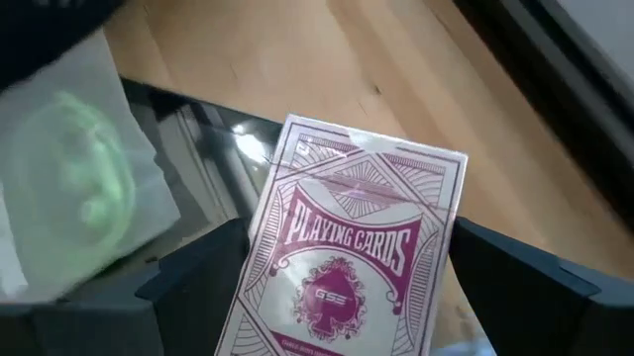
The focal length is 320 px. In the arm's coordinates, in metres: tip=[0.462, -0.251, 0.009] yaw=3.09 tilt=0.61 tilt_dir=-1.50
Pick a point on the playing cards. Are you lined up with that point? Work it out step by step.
Playing cards: pixel (346, 242)
Going straight down, the gripper lands at: (348, 233)
Offset right in the image ~ -0.001 m
Offset up in the image ~ -0.003 m
Image right, in the arm's axes = (cos(yaw), sin(yaw)) = (cos(3.09), sin(3.09)) = (-0.999, 0.052)
Image up, in the arm's axes = (-sin(yaw), cos(yaw)) = (-0.052, -0.999)
Move = offset right * image right + offset up * image up = -0.001 * (-0.999, 0.052) + (-0.003) * (-0.052, -0.999) = (0.001, 0.003) m
New position = tip + move = (0.462, -0.251) + (0.001, 0.003) = (0.463, -0.248) m
Distance to move = sqrt(0.001**2 + 0.003**2) = 0.003 m
Lined up (within 0.02 m)? 0.003 < 0.02, so yes
